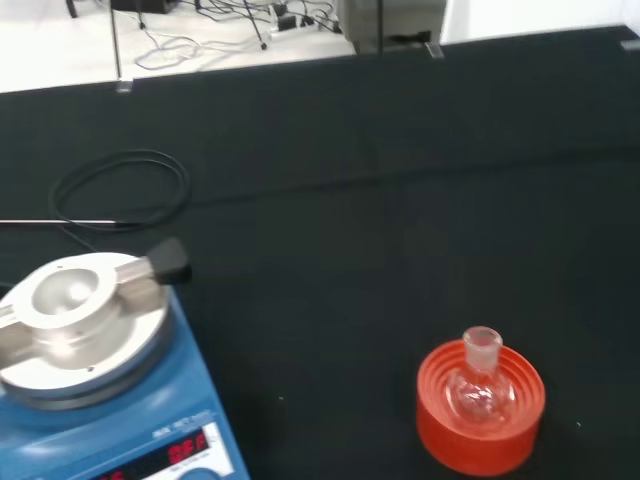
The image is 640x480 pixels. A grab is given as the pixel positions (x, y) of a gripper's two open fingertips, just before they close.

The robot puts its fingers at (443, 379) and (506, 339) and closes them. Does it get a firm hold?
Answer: Yes

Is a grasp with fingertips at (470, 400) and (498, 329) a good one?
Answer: Yes

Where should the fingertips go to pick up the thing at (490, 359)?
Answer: [[447, 386], [504, 335]]

